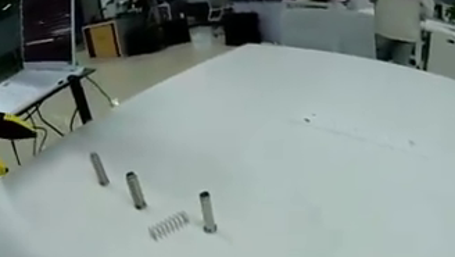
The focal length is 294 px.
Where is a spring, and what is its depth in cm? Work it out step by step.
Pixel: (170, 225)
Endpoints: (150, 235), (187, 216)
Span in pixels = sqrt((187 - 150)^2 + (235 - 216)^2) = 42 px
Actual span ≈ 5.5 cm
Depth = focal length * actual span / span in pixels = 294 * 5.5 / 42 = 38.5 cm
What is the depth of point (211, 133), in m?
0.562
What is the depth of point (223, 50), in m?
4.273
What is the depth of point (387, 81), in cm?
71.7
